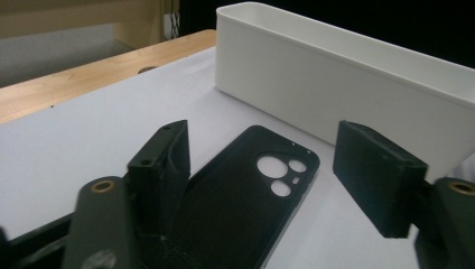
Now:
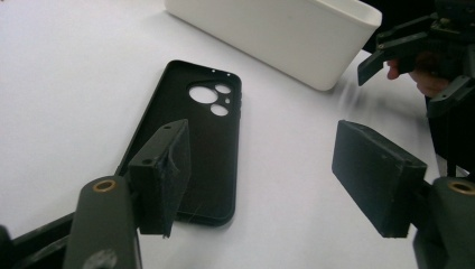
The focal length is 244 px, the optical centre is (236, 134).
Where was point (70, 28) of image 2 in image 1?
[116, 132]
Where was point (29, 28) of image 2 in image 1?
[75, 141]
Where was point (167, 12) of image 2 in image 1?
[216, 89]
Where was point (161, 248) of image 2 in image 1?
out of view
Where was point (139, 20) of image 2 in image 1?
[189, 107]
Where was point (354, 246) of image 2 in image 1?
out of view
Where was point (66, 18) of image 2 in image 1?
[113, 118]
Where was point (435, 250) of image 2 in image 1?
on the gripper
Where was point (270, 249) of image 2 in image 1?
out of view
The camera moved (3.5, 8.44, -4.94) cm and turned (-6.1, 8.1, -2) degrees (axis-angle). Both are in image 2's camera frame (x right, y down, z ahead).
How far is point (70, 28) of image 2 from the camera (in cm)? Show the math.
Same point in image 1: (116, 132)
Lens distortion: small
Corrected for the turn = (116, 132) rotated by (6.1, -8.1, 2) degrees = (69, 99)
Disparity in y = 99 − 28 = 71 px
Pixels from centre = 99 − 134 = -35 px
Depth = (focal length × move down − pixels from centre × move ahead) ÷ disparity = (244 × 8.44 − (-35) × (-4.94)) ÷ 71 = (2059.36 − 172.9) ÷ 71 = 1886.46 ÷ 71 = 26.6 cm
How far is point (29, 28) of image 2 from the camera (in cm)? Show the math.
Same point in image 1: (75, 141)
Lens distortion: small
Corrected for the turn = (75, 141) rotated by (6.1, -8.1, 2) degrees = (19, 107)
Disparity in y = 107 − 28 = 79 px
Pixels from centre = 107 − 134 = -27 px
Depth = (focal length × move down − pixels from centre × move ahead) ÷ disparity = (244 × 8.44 − (-27) × (-4.94)) ÷ 79 = (2059.36 − 133.38) ÷ 79 = 1925.98 ÷ 79 = 24.4 cm
